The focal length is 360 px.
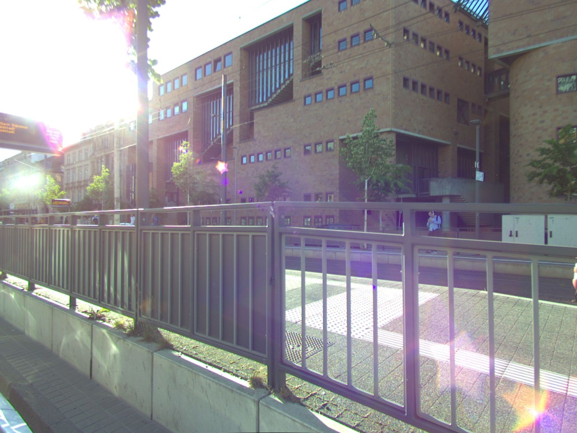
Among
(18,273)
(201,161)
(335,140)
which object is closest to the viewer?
(18,273)

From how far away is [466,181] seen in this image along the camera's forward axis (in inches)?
1212

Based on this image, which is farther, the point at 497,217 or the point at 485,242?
the point at 497,217

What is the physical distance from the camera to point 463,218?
1328 inches

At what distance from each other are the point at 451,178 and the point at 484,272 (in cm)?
2158

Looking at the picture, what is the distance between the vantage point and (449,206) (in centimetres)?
3028

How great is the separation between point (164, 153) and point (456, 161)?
37.0 metres

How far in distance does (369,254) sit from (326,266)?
5.70 ft

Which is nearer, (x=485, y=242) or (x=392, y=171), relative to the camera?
(x=485, y=242)

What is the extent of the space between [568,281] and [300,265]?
22.6ft

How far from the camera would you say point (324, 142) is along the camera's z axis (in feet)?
104

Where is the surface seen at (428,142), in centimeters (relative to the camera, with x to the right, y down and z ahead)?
(1216, -628, 3188)

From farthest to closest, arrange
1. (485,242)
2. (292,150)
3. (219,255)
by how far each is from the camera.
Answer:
(292,150), (219,255), (485,242)

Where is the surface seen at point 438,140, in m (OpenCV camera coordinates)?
(12.96, -6.40, 31.64)

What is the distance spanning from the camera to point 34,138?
28.1ft

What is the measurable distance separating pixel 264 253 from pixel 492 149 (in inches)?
1300

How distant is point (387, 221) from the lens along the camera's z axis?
92.1 feet

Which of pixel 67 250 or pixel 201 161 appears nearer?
pixel 67 250

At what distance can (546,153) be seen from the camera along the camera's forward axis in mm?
19989

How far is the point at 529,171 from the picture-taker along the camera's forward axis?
20783 mm

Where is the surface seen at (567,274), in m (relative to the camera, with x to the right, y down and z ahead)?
(6.78, 1.37, 9.03)

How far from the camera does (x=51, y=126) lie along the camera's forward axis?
8.77 meters

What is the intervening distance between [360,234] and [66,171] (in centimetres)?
7330
